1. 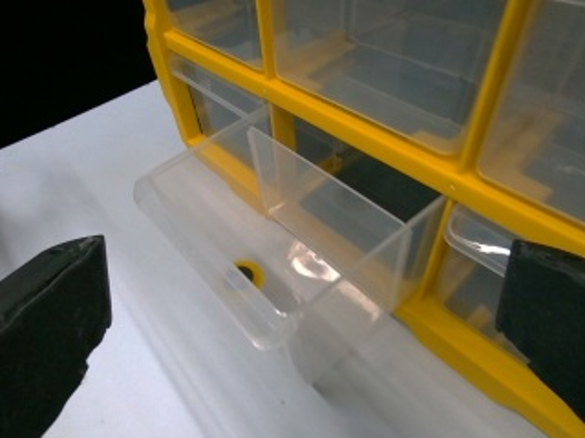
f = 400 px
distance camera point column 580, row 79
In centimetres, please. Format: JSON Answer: {"result_cm": 12.5}
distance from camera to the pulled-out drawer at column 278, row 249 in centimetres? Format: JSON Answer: {"result_cm": 29.8}
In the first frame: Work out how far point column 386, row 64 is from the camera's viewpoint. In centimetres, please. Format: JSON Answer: {"result_cm": 17.0}
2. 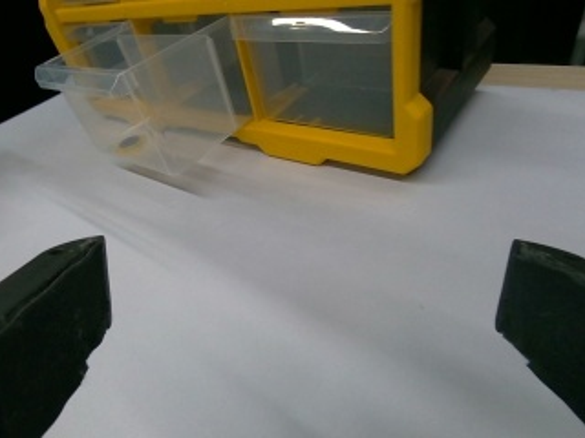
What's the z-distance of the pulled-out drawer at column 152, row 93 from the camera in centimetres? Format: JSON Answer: {"result_cm": 24.4}
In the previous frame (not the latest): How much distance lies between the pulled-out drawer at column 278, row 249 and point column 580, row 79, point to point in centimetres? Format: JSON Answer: {"result_cm": 20.9}
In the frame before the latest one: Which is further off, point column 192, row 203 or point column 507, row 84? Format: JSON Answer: {"result": "point column 192, row 203"}
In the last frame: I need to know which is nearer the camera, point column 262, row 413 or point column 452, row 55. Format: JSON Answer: {"result": "point column 262, row 413"}
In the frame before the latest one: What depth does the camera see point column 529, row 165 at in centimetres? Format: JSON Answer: {"result_cm": 14.7}
